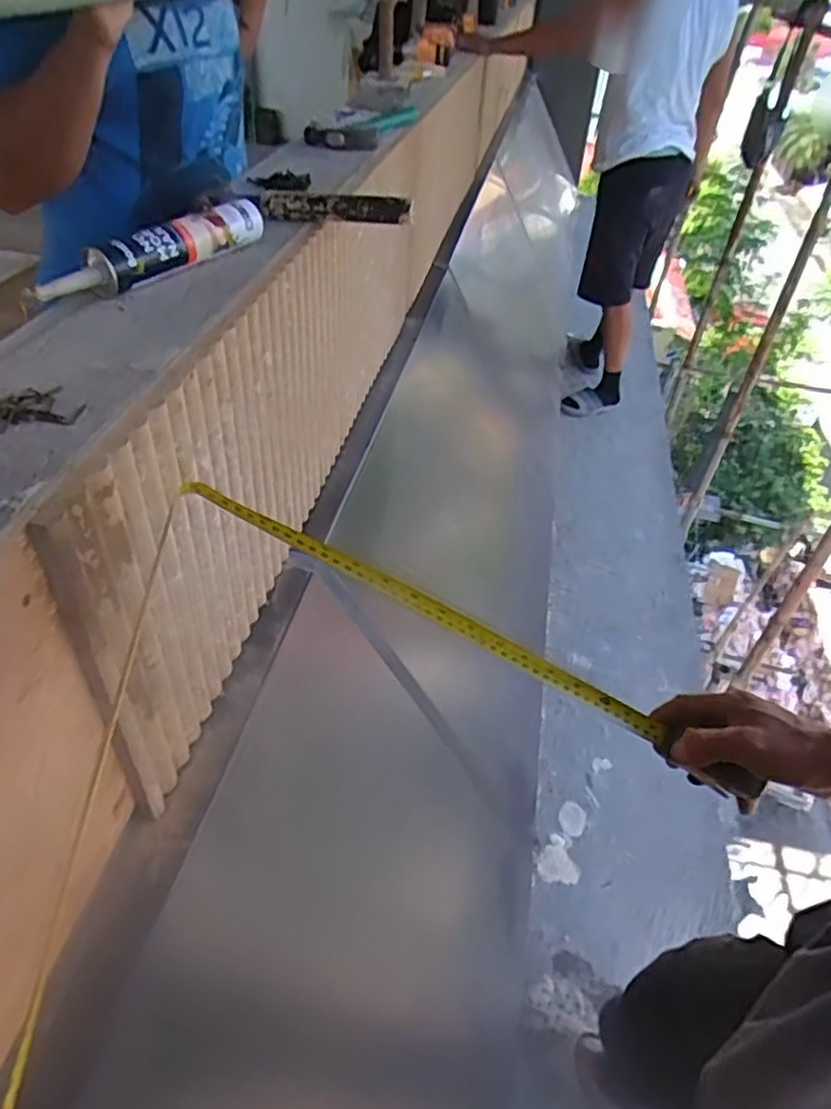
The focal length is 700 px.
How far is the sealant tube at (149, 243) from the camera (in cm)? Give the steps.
Endpoints: (36, 297), (261, 213)
True size: about 25.6 cm
Size in pixels = sqrt((261 - 36)^2 + (297 - 213)^2) = 240 px
Distance from the camera = focal length * true size / size in pixels = 700 * 25.6 / 240 = 74.7 cm
